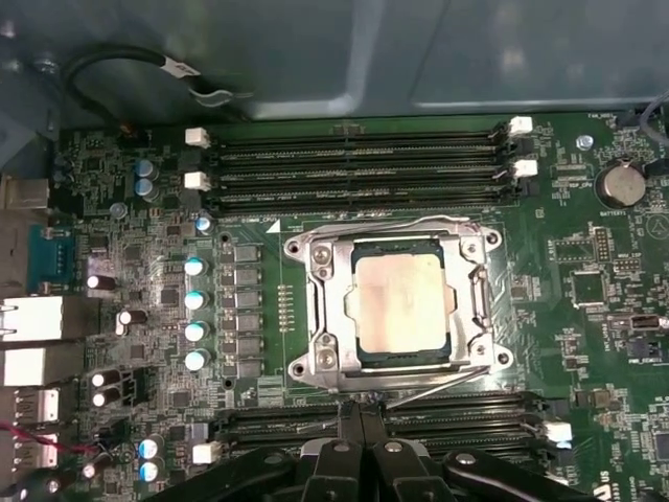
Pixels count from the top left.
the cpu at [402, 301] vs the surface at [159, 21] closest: The surface at [159, 21].
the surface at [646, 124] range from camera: 19.3cm.
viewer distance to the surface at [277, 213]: 19.7cm.
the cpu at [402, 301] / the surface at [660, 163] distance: 14.3cm.
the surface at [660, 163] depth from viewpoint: 19.8cm.
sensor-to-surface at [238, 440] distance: 18.1cm.
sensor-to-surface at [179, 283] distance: 19.3cm.
